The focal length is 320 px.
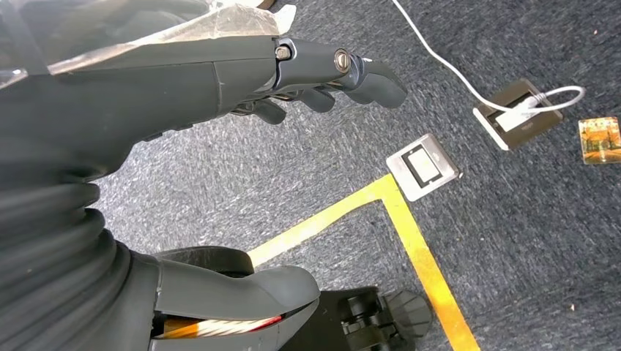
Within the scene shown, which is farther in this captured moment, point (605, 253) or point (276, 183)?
point (276, 183)

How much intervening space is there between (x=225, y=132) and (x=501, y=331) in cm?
86.6

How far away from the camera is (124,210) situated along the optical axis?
3.645ft

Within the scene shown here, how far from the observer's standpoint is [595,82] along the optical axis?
60.9 centimetres

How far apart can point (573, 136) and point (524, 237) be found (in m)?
0.217

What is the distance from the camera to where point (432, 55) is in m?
0.773

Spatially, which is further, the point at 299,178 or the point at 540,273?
the point at 299,178

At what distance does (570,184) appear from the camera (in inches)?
22.62

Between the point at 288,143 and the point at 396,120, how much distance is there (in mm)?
300

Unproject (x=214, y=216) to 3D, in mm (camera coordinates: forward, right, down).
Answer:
(921, -282, 127)

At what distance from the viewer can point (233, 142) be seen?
0.978 meters

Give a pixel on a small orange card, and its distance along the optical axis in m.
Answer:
(598, 141), 0.577 m

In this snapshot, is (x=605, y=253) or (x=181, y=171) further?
(x=181, y=171)

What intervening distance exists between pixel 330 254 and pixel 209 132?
593mm

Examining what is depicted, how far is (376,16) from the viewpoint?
0.881 m

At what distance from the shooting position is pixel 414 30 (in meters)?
0.816

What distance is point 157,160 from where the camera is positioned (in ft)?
3.678

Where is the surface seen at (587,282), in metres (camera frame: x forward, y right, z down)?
(0.524, 0.463, 0.183)
